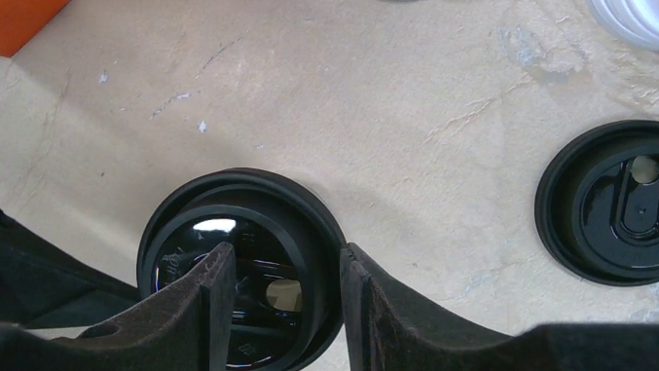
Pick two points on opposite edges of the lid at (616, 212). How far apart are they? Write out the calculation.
Actual size ≈ 8.7 cm
Edges: (616, 123), (616, 284)
Size in the image = 284 - 123 = 161 px
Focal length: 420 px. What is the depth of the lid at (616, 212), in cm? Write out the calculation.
Distance = focal length × actual size / size in the image = 420 × 8.7 / 161 = 22.7 cm
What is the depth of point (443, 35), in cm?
22.7
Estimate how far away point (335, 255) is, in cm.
16.0
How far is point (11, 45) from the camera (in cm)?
25.9
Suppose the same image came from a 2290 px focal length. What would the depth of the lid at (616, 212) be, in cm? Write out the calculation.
Distance = focal length × actual size / size in the image = 2290 × 8.7 / 161 = 123.7 cm
